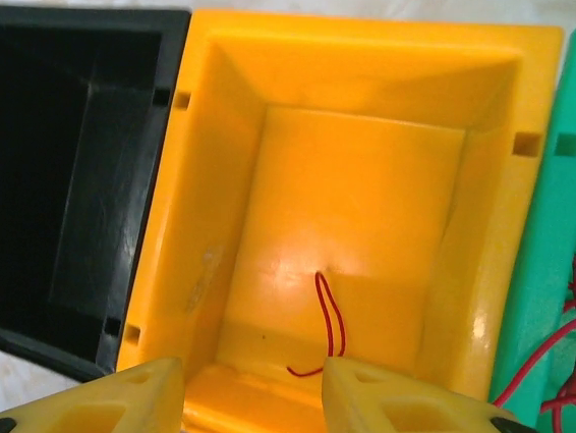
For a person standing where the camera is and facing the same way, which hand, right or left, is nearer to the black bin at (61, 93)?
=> left
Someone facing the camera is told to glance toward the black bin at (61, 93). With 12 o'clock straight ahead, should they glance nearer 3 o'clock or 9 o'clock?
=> 3 o'clock
